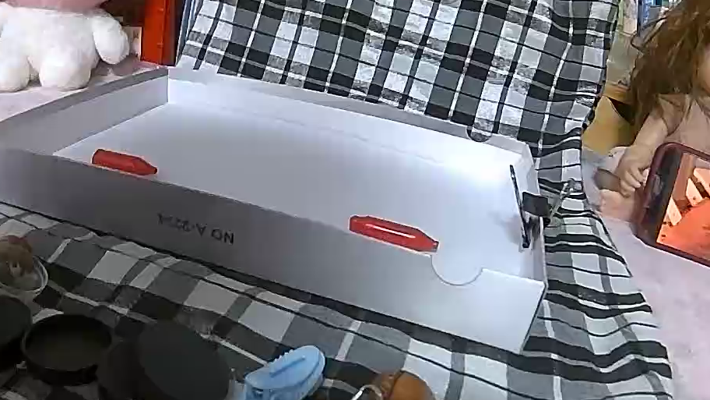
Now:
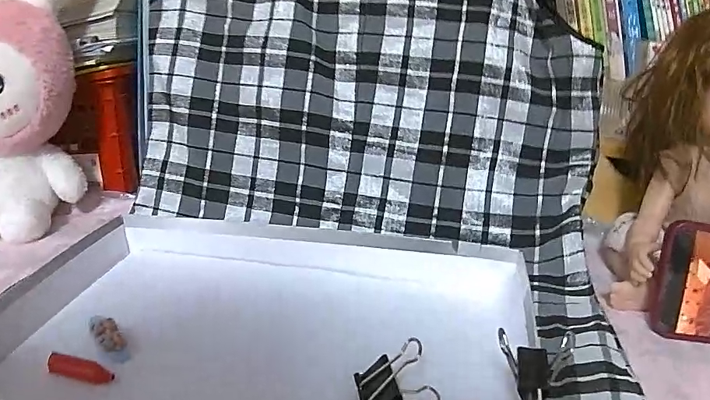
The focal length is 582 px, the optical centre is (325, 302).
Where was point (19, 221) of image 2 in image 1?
[62, 67]
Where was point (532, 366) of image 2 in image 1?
[533, 206]
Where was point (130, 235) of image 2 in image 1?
[171, 85]
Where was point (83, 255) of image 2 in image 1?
[127, 91]
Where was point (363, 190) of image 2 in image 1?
[389, 84]
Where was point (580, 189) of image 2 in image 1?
[583, 116]
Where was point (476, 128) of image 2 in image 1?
[498, 47]
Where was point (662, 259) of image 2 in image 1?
[651, 173]
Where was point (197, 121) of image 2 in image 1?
[246, 3]
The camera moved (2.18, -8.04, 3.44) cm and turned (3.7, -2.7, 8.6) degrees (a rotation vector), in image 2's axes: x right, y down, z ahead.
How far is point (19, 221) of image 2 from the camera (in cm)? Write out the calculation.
Match in image 1: (62, 67)
Lens distortion: too large to triangulate
Depth ≈ 47.8 cm
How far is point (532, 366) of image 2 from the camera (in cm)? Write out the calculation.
Match in image 1: (533, 206)
Lens distortion: too large to triangulate
Depth ≈ 25.8 cm
